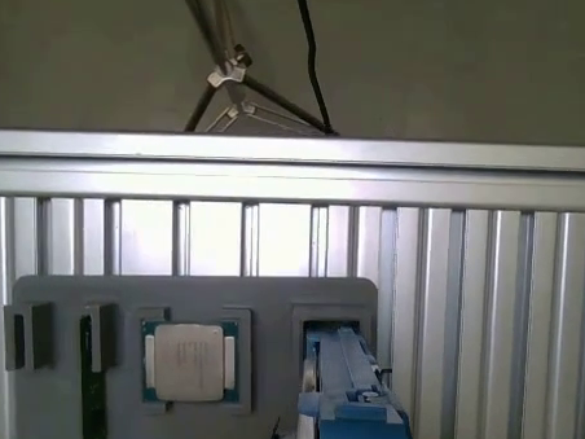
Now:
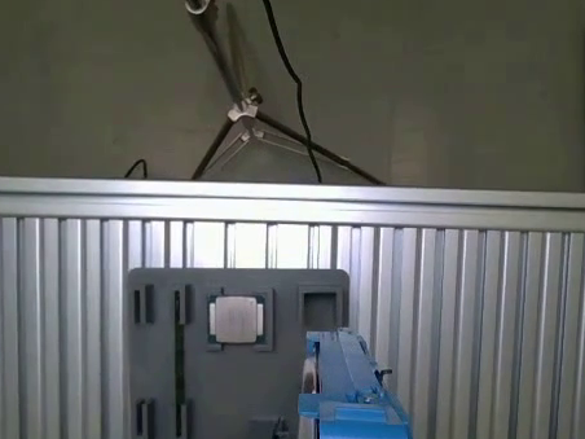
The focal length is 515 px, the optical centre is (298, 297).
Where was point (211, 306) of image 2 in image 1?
[148, 340]
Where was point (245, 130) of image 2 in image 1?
[232, 104]
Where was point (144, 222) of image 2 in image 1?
[40, 199]
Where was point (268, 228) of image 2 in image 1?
[245, 210]
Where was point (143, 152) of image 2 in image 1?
hidden
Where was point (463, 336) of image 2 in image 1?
[563, 385]
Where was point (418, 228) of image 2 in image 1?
[490, 210]
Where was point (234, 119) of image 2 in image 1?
[216, 85]
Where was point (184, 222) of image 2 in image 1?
[106, 199]
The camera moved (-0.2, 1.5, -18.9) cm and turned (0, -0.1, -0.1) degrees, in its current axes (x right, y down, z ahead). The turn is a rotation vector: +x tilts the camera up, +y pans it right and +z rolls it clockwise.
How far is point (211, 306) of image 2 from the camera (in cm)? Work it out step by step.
Same point in image 1: (148, 340)
Lens distortion: small
With the camera's turn undone = (148, 340) rotated by (0, 0.1, 0.1) degrees = (149, 340)
Disparity in x = 149 - 211 = -62 px
Pixels from centre = 149 - 298 = -149 px
Depth = (focal length · move right - pixels from centre · move ahead) / disparity = (515 · (-0.2) - (-149) · (-18.9)) / (-62) = (-103 - 2816.1) / (-62) = -2919.1 / (-62) = 47.1 cm
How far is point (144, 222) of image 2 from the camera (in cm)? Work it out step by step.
Same point in image 1: (40, 199)
Lens distortion: small
With the camera's turn undone = (40, 199) rotated by (0, 0.1, 0.1) degrees = (41, 199)
Disparity in x = 41 - 144 = -103 px
Pixels from centre = 41 - 298 = -257 px
Depth = (focal length · move right - pixels from centre · move ahead) / disparity = (515 · (-0.2) - (-257) · (-18.9)) / (-103) = (-103 - 4857.3) / (-103) = -4960.3 / (-103) = 48.2 cm
